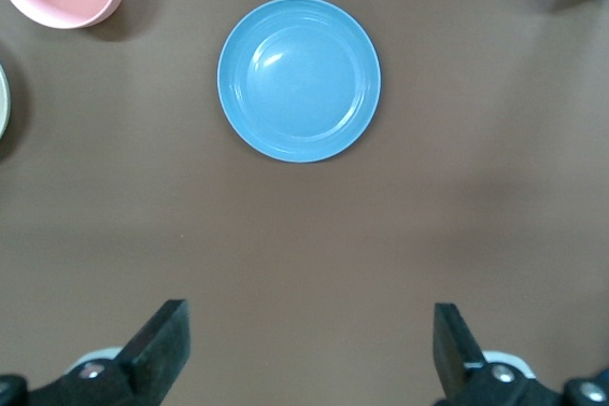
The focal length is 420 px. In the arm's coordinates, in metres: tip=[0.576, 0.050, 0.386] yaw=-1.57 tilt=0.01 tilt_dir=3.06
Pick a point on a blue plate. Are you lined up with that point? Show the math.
Blue plate: pixel (298, 65)
Where the gripper would land: (331, 168)
Error right in the image ≈ -0.039 m
Error up in the image ≈ 0.133 m
Image right, in the arm's axes = (cos(yaw), sin(yaw)) = (cos(-1.57), sin(-1.57)) = (0.001, -1.000)
Image up, in the arm's axes = (-sin(yaw), cos(yaw)) = (1.000, 0.001)
Move = error right · image right + error up · image up = -0.039 · (0.001, -1.000) + 0.133 · (1.000, 0.001) = (0.133, 0.039) m
New position = tip + move = (0.576, 0.050) + (0.133, 0.039) = (0.709, 0.089) m
Distance to move = √(0.133² + 0.039²) = 0.139 m
Lined up (within 0.02 m)? 0.139 ≥ 0.02, so no
